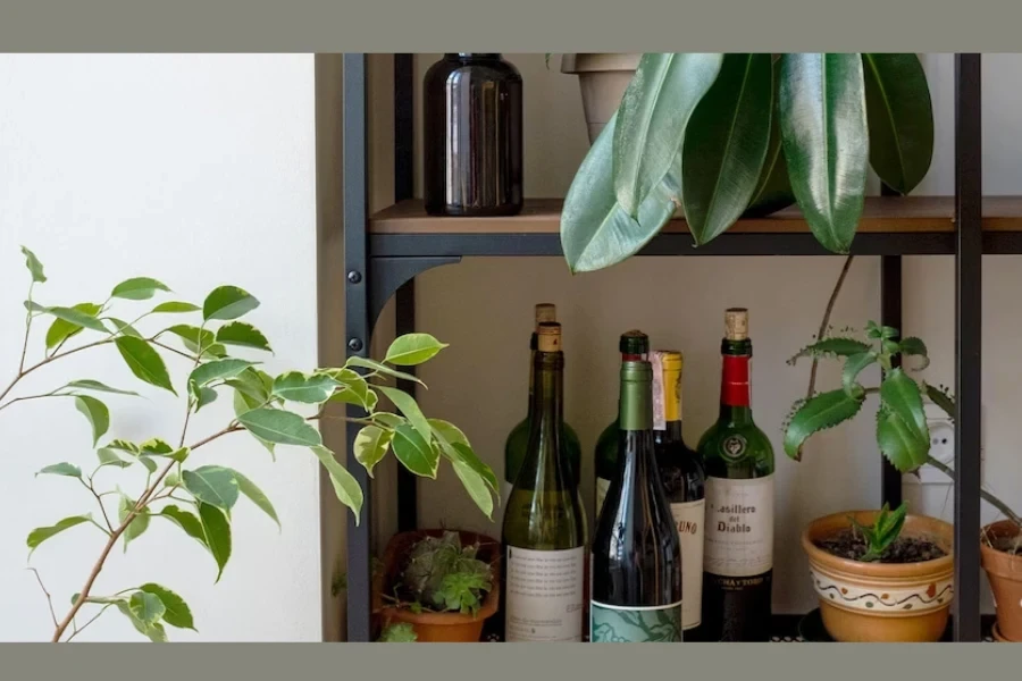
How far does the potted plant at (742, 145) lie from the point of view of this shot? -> 4.6 ft.
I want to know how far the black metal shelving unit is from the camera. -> 4.9 ft.
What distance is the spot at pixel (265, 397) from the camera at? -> 4.6 ft.
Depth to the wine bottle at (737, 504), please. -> 5.6 ft.
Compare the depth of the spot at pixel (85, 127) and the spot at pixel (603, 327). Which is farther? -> The spot at pixel (603, 327).
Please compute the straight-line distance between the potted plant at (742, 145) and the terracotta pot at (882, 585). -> 1.6 ft.
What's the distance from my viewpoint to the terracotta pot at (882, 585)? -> 5.4 ft.
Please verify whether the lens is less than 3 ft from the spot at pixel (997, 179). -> No.
